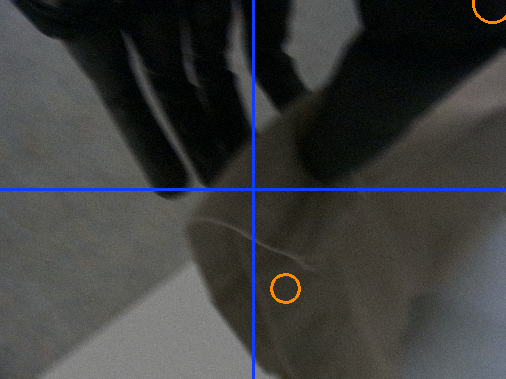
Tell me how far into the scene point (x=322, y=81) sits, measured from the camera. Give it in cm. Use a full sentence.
Point (x=322, y=81) has a depth from the camera of 91.1 cm.
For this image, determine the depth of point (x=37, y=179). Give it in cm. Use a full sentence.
Seen from the camera, point (x=37, y=179) lies at a depth of 62.7 cm.
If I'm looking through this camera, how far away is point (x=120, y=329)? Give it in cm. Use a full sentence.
The distance from the camera to point (x=120, y=329) comes out to 66.0 cm.
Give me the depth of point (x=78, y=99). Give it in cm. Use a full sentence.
As far as I can tell, point (x=78, y=99) is 64.7 cm from the camera.
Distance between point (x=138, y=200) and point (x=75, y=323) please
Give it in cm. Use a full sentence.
The direct distance between point (x=138, y=200) and point (x=75, y=323) works out to 29.8 cm.
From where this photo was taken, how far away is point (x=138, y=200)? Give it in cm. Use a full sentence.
Point (x=138, y=200) has a depth from the camera of 71.3 cm.
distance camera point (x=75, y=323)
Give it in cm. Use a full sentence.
Point (x=75, y=323) appears at a camera distance of 67.5 cm.
